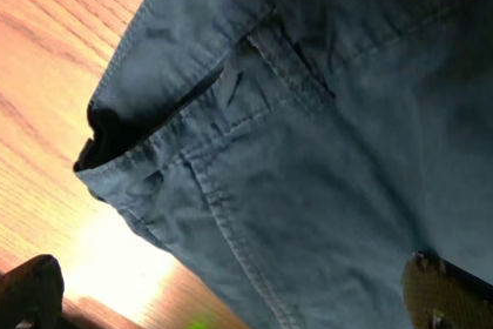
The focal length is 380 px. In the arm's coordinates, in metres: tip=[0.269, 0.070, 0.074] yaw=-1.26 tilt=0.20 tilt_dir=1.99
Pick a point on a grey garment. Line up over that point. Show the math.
Grey garment: at (349, 103)
Going straight down, the gripper lands at: (270, 127)
Offset right in the image ≈ 0.032 m
Offset up in the image ≈ 0.015 m
Image right, in the arm's axes = (cos(yaw), sin(yaw)) = (cos(-1.26), sin(-1.26)) = (0.306, -0.952)
Image up, in the arm's axes = (-sin(yaw), cos(yaw)) = (0.952, 0.306)
Move = offset right × image right + offset up × image up = 0.032 × (0.306, -0.952) + 0.015 × (0.952, 0.306) = (0.024, -0.026) m
Goal = tip + move = (0.269, 0.070) + (0.024, -0.026) = (0.293, 0.044) m
Distance to move = √(0.024² + (-0.026)²) = 0.035 m
Already lined up (within 0.02 m)? 0.035 ≥ 0.02, so no
